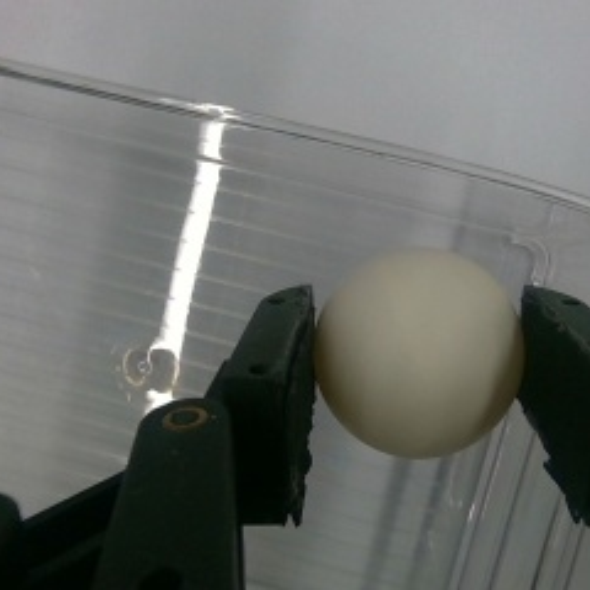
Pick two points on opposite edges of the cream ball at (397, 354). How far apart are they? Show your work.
Real size ≈ 3.7 cm
Edges: (315, 354), (522, 354)
Size in pixels = 522 − 315 = 207 px
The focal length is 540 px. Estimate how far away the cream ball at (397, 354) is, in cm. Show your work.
Distance = focal length × real size ÷ size in pixels = 540 × 3.7 ÷ 207 = 9.7 cm
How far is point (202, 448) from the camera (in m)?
0.06
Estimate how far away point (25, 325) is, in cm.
19.8
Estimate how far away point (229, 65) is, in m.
0.18
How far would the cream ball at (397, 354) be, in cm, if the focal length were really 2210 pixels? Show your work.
Distance = focal length × real size ÷ size in pixels = 2210 × 3.7 ÷ 207 = 39.5 cm
